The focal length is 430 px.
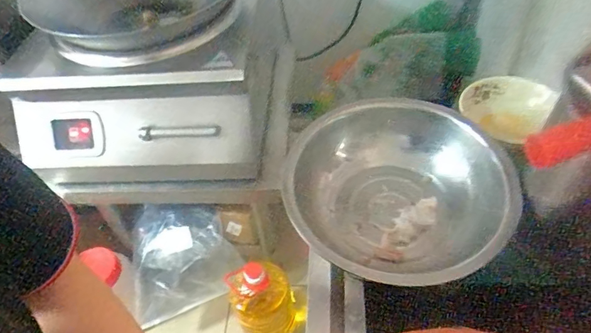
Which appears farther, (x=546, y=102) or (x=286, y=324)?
(x=286, y=324)

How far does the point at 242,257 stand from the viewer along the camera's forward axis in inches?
51.87

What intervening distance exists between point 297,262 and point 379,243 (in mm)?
780

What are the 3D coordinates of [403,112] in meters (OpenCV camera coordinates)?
(0.147, -0.073, 0.587)

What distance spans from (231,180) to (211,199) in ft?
0.34

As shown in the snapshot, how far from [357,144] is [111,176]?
0.64 metres

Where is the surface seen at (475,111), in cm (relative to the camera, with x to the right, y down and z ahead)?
(26.9, -8.2, 64.4)

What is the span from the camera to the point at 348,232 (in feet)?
1.84

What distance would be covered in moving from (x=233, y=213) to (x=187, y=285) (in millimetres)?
279

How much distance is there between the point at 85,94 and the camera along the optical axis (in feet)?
3.15

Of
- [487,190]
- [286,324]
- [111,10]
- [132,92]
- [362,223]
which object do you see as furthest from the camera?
[111,10]

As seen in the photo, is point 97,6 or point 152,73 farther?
point 97,6

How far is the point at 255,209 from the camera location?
1.20 m

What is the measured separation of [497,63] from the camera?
1.03 metres

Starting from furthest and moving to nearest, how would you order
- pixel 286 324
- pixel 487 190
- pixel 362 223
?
pixel 286 324 > pixel 362 223 > pixel 487 190

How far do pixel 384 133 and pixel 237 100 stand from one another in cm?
37.8

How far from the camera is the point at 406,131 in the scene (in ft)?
1.93

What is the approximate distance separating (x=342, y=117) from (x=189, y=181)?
510 millimetres

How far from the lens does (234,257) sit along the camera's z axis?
127.4 cm

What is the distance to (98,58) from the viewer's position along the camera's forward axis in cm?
93.3

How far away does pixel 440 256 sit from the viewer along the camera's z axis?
0.52 m

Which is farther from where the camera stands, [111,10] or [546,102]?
[111,10]

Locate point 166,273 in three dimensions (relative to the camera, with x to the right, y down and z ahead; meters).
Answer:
(-0.378, 0.314, 1.263)
